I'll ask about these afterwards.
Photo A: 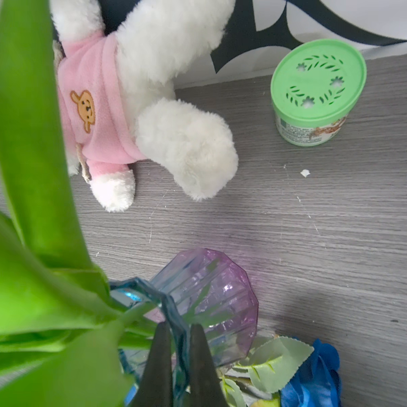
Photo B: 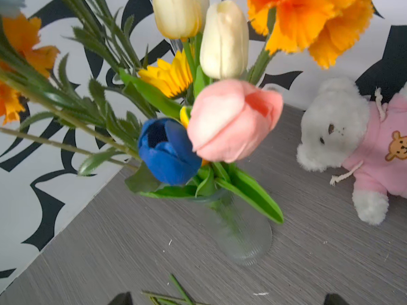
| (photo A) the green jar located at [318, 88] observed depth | 7.1 inches. |
